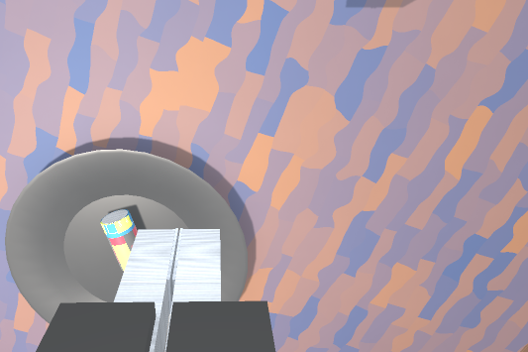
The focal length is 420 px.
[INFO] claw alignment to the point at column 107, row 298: 0.096 meters left; 0.191 meters down.
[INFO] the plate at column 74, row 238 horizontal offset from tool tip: 0.118 meters left.
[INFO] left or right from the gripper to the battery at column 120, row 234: Left.
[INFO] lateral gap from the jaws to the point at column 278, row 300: 0.075 meters right.
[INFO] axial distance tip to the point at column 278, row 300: 0.208 meters.
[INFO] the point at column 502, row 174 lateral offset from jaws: 0.258 meters right.
